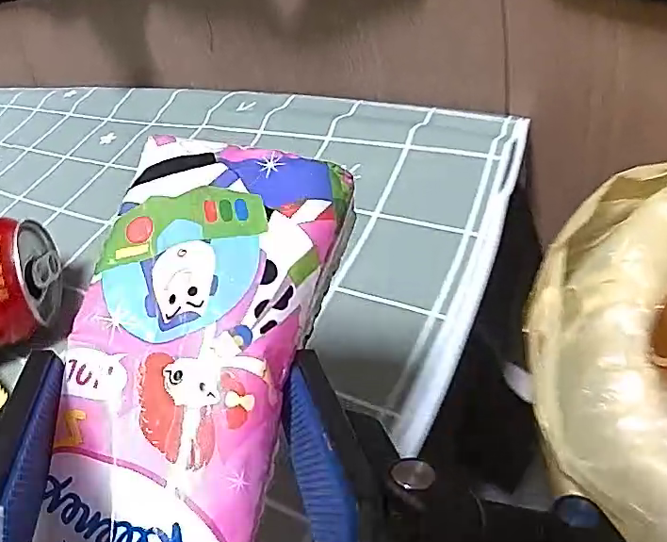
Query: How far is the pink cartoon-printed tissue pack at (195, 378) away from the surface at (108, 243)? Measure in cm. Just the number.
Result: 3.9
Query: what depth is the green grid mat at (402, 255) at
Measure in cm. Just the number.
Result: 26.6
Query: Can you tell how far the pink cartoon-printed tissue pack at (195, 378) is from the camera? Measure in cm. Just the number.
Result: 10.2
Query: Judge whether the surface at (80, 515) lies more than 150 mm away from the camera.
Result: No
